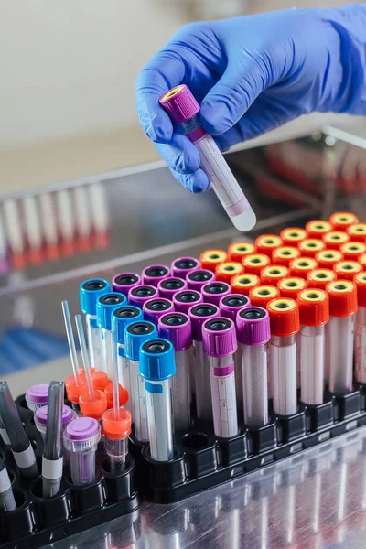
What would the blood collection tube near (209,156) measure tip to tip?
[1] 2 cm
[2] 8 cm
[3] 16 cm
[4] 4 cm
[2]
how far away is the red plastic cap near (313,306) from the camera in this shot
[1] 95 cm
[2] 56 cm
[2]
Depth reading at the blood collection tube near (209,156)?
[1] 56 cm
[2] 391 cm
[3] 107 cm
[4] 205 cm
[1]
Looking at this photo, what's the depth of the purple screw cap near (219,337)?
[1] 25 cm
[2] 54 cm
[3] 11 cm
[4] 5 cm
[2]
